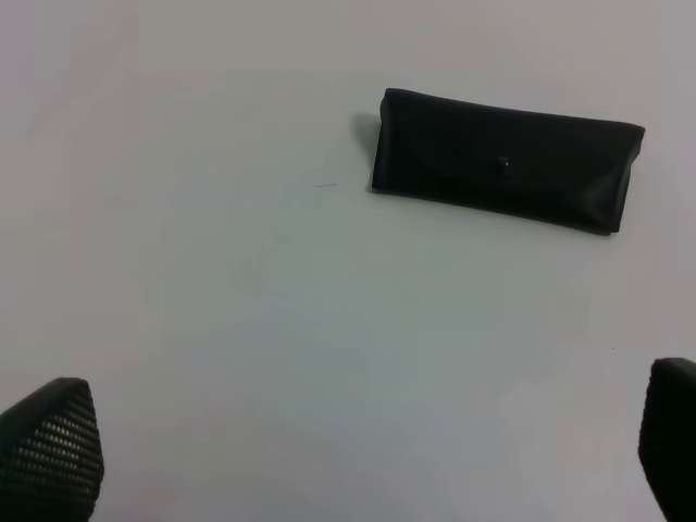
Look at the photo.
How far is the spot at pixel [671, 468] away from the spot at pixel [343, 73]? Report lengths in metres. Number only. 0.438
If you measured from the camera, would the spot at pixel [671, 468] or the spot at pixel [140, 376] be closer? spot at pixel [671, 468]
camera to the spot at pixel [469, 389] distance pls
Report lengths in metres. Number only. 0.378
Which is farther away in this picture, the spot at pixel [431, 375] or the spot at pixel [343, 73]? spot at pixel [343, 73]
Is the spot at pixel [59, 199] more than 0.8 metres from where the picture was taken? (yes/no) No
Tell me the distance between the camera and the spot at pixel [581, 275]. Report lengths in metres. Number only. 0.416
